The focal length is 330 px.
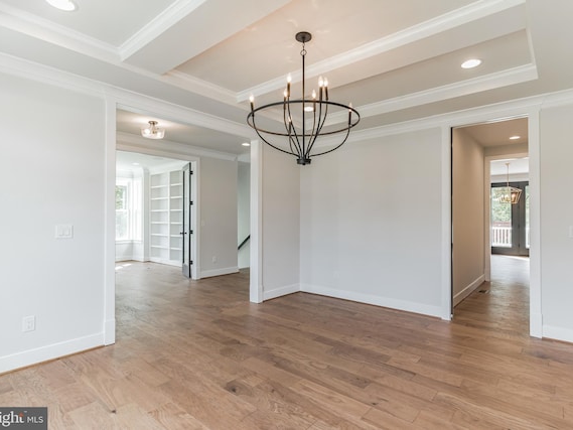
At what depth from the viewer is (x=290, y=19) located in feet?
7.69

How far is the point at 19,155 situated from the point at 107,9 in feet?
4.86

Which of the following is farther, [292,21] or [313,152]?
[313,152]

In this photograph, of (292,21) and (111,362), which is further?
(111,362)

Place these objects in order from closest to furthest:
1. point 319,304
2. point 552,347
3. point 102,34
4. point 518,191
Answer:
point 102,34 < point 552,347 < point 319,304 < point 518,191

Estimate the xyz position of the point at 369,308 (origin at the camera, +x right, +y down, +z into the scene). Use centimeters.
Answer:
(117, 132, 456)

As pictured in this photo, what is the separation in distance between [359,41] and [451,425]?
2823 mm

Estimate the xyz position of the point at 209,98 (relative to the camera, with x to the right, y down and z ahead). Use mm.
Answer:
(-831, -1277, 3606)

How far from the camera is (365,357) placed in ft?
9.79

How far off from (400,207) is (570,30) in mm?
2630

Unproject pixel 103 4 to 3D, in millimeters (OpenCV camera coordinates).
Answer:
(-1215, -1400, 2224)

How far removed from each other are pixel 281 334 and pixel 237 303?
4.84ft

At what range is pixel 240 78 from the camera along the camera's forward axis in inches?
134

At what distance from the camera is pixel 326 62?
9.67ft

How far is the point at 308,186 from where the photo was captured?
5.55m

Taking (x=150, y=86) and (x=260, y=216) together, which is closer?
(x=150, y=86)

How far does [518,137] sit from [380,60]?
3.99 meters

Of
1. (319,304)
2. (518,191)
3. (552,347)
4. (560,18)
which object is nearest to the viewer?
(560,18)

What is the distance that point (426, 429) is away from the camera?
1972 mm

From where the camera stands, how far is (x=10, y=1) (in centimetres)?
222

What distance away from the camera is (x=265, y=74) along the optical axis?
10.8 ft

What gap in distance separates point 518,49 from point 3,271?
15.2 ft

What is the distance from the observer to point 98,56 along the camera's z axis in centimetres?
272
